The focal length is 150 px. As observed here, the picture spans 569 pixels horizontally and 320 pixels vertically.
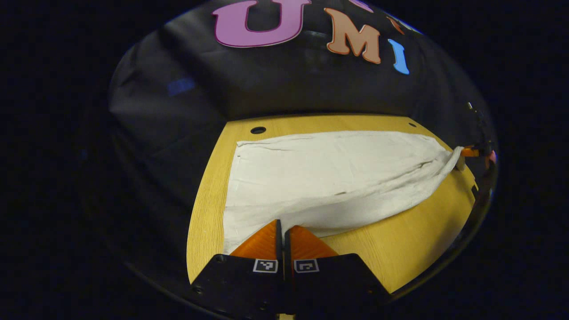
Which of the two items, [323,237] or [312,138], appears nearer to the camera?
[323,237]

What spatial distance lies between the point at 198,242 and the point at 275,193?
168 millimetres

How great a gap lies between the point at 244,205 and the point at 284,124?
350 millimetres

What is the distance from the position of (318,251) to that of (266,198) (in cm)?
15.3

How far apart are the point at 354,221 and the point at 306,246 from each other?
114 mm

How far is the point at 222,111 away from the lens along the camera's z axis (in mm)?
474

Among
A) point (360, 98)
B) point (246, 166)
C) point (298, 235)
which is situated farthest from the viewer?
point (360, 98)

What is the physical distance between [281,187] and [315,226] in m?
0.108

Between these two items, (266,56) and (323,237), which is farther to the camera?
(266,56)

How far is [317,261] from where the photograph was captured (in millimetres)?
68

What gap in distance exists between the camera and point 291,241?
0.105 metres

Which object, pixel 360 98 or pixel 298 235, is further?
pixel 360 98

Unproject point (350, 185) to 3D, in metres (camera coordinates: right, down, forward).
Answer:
(0.121, 0.048, 0.238)

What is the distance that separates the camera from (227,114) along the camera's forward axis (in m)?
0.484

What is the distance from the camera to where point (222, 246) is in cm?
16.0

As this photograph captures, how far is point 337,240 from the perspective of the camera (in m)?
0.167

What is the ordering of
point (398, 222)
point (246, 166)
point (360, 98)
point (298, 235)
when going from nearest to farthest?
1. point (298, 235)
2. point (398, 222)
3. point (246, 166)
4. point (360, 98)

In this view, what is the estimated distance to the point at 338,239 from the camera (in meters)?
0.168

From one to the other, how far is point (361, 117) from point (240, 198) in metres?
0.558

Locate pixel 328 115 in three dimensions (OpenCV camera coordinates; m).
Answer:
(0.175, -0.211, 0.517)

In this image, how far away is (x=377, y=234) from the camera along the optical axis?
16.2cm

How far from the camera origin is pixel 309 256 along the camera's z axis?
81 mm

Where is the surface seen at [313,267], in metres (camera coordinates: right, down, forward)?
(0.018, 0.072, 0.063)
